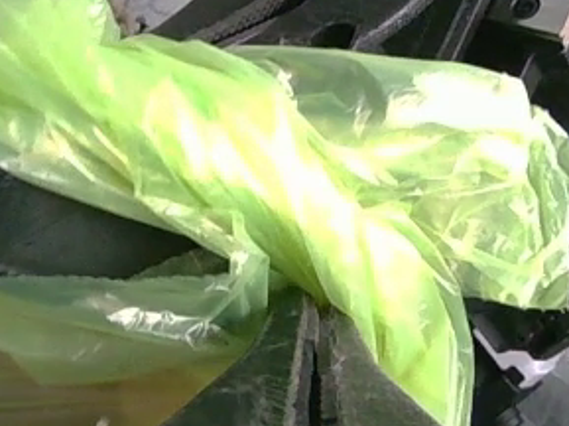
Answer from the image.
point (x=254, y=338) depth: 0.125 meters
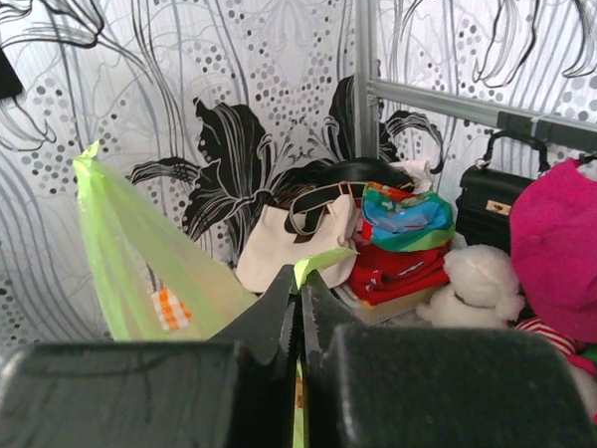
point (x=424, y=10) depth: 0.725 meters
